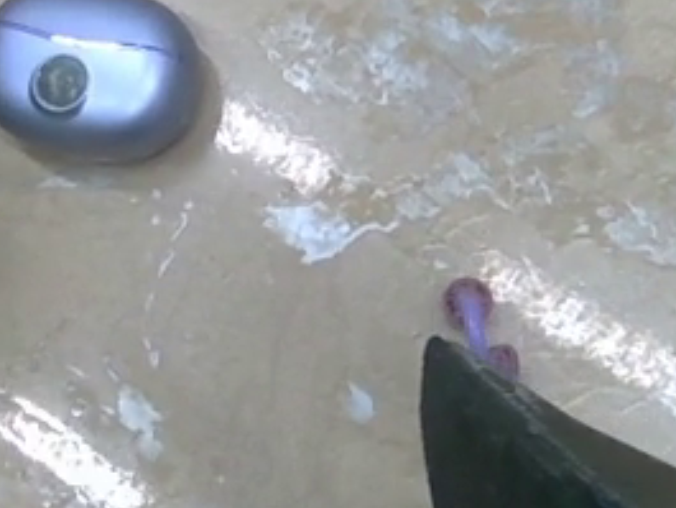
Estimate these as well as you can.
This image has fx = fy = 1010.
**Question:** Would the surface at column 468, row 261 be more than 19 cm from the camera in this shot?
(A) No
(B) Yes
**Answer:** (B)

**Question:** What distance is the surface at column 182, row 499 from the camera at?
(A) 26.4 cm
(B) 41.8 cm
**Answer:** (A)

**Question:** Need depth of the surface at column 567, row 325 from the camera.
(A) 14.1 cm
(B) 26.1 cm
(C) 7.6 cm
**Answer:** (B)

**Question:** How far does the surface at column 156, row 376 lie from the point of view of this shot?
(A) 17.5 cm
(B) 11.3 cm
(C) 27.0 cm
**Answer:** (C)

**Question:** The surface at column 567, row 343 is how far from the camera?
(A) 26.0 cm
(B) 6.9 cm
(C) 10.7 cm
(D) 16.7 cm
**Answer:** (A)

